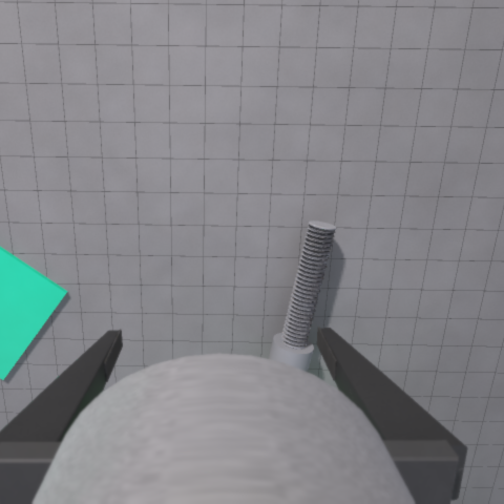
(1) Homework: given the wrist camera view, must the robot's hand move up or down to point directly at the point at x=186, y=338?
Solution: Head down to aim at the point at x=186, y=338.
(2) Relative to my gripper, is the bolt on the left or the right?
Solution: Pretty sure it's right.
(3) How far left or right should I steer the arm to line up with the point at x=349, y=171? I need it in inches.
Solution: 2.9 inches to the right, roughly.
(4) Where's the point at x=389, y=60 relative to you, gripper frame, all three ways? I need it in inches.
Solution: Shift 3.5 inches to the right, 4.3 inches up and 3.7 inches forward.
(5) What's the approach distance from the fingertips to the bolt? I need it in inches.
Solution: 3.1 inches.
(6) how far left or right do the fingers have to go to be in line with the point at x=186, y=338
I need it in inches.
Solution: My estimate is 0.8 inches to the left.
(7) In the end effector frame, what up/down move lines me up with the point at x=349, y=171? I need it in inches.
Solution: Jog 2.1 inches up.
